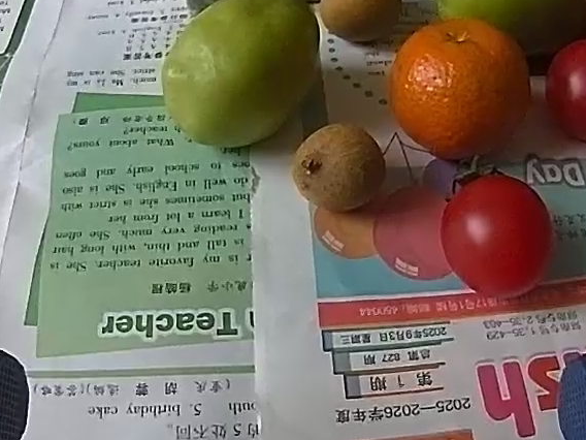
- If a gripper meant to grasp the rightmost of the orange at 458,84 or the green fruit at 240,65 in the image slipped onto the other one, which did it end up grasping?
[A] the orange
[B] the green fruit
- B
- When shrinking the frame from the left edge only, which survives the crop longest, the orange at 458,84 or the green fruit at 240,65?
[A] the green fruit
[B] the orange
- B
